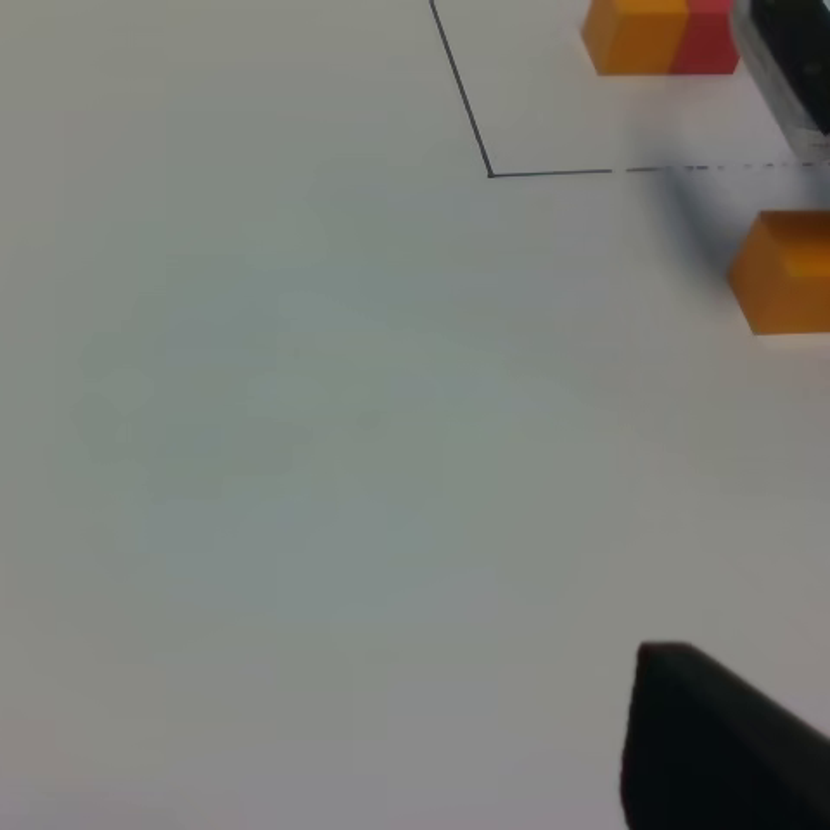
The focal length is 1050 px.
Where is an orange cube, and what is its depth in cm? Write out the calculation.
Pixel: (782, 267)
Edges: (779, 211), (779, 332)
Span in pixels = 332 − 211 = 121 px
Actual span ≈ 5.1 cm
Depth = focal length × actual span / span in pixels = 1050 × 5.1 / 121 = 44.3 cm
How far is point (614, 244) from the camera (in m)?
0.490
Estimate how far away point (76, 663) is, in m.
0.358
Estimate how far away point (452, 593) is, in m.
0.378
